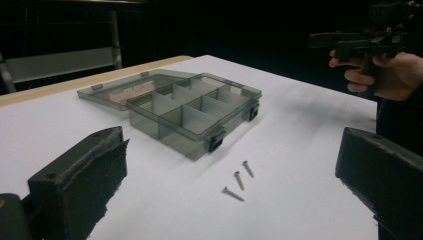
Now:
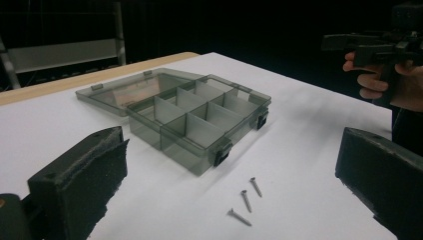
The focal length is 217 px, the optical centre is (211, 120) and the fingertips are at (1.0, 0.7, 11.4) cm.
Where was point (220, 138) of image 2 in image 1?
[214, 125]
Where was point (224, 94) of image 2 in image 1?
[218, 89]
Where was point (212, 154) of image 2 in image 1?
[207, 142]
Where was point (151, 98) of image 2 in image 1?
[149, 93]
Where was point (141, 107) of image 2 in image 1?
[140, 101]
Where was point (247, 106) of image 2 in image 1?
[239, 99]
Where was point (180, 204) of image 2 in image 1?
[177, 185]
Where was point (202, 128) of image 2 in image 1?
[197, 118]
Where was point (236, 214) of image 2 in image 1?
[230, 191]
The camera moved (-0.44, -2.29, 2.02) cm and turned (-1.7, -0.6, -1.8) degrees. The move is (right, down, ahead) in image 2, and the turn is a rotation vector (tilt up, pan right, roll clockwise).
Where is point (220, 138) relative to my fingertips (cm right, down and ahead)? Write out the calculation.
In image 1: (214, 125)
Lens distortion: small
Corrected for the turn = (214, 125) rotated by (1.7, 0.6, 1.8) degrees = (216, 119)
Disparity in y = 119 - 138 = -19 px
Pixels from centre = 119 - 120 = -1 px
Depth = (focal length * move down - pixels from centre * move ahead) / disparity = (217 * (-2.29) - (-1) * 2.02) / (-19) = (-496.93 - (-2.02)) / (-19) = -494.91 / (-19) = 26.0 cm
Right of the camera = (x - centre x) * depth / focal length = (220 - 211) * 26.0 / 217 = 1.1 cm
Down from the camera = (y - centre y) * depth / focal length = (138 - 120) * 26.0 / 217 = 2.2 cm
From the fingertips = (right, down, depth) - fingertips = (1.1, 2.2, 26.0) - (1.0, 0.7, 11.4) = (0.1, 1.5, 14.6) cm
Between the fingers? no
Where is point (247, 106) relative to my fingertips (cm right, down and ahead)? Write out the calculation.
In image 1: (239, 99)
Lens distortion: small
Corrected for the turn = (239, 99) rotated by (1.7, 0.6, 1.8) degrees = (242, 93)
Disparity in y = 93 - 106 = -13 px
Pixels from centre = 93 - 120 = -27 px
Depth = (focal length * move down - pixels from centre * move ahead) / disparity = (217 * (-2.29) - (-27) * 2.02) / (-13) = (-496.93 - (-54.54)) / (-13) = -442.39 / (-13) = 34.0 cm
Right of the camera = (x - centre x) * depth / focal length = (247 - 211) * 34.0 / 217 = 5.6 cm
Down from the camera = (y - centre y) * depth / focal length = (106 - 120) * 34.0 / 217 = -2.2 cm
From the fingertips = (right, down, depth) - fingertips = (5.6, -2.2, 34.0) - (1.0, 0.7, 11.4) = (4.6, -2.9, 22.6) cm
Between the fingers? no
